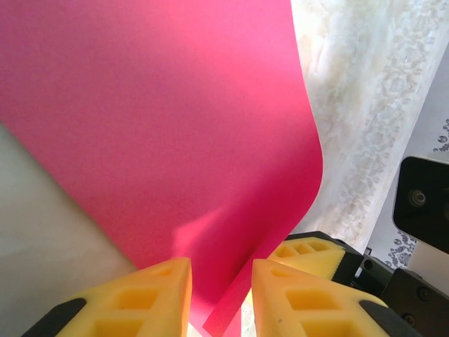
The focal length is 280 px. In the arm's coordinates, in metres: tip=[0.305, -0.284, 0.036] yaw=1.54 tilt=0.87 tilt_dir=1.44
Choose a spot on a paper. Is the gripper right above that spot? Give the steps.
Paper: pixel (164, 111)
Going straight down, the gripper lands at: (189, 248)
Error right in the picture ≈ -0.003 m
Error up in the picture ≈ 0.053 m
Picture right, in the arm's axes = (cos(yaw), sin(yaw)) = (cos(1.54), sin(1.54)) = (0.031, 1.000)
Picture up, in the arm's axes = (-sin(yaw), cos(yaw)) = (-1.000, 0.031)
Move = error right * picture right + error up * picture up = -0.003 * (0.031, 1.000) + 0.053 * (-1.000, 0.031) = (-0.053, -0.001) m
New position = tip + move = (0.305, -0.284) + (-0.053, -0.001) = (0.252, -0.285) m
Distance to move = sqrt((-0.053)^2 + (-0.001)^2) = 0.053 m
Lined up (within 0.02 m)? 0.053 >= 0.02, so no
